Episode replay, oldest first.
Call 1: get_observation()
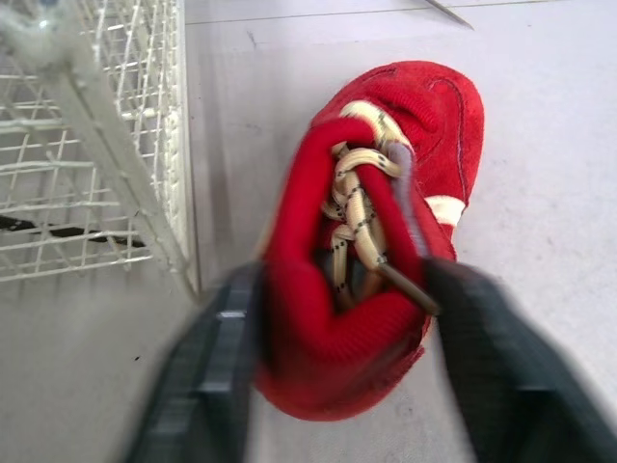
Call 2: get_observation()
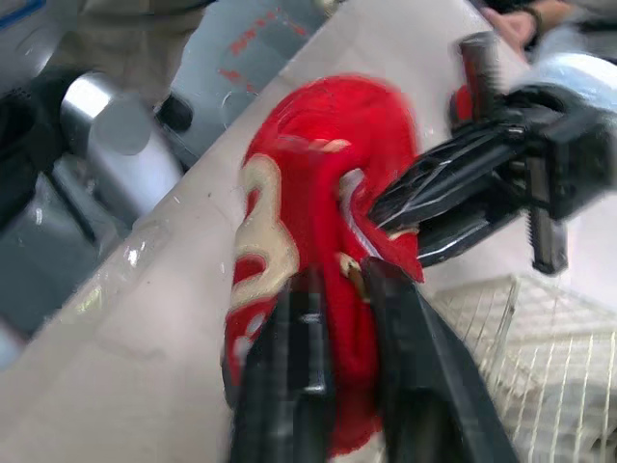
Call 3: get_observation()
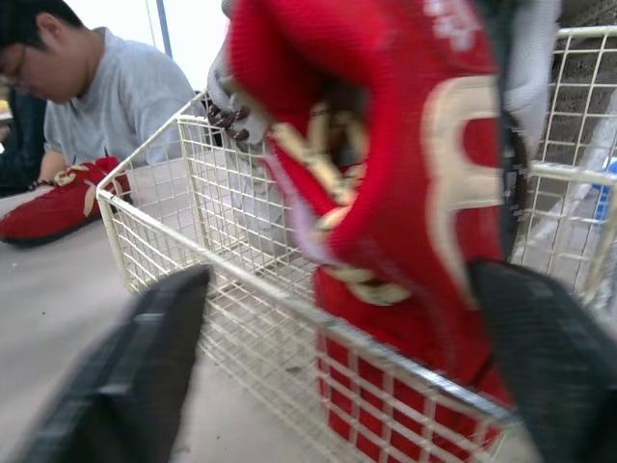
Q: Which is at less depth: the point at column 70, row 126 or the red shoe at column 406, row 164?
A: the red shoe at column 406, row 164
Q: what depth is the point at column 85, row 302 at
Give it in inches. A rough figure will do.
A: 11 inches
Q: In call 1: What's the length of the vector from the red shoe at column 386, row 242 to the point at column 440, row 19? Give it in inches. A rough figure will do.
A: 9 inches
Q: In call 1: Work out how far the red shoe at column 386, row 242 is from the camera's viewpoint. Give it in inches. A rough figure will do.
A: 4 inches
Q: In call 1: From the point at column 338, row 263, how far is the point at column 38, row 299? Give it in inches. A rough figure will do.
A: 5 inches
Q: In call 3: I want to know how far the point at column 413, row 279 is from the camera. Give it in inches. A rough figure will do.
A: 3 inches
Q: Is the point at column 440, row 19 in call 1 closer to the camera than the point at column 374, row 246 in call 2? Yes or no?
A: no
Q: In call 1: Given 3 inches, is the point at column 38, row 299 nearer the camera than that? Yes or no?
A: no
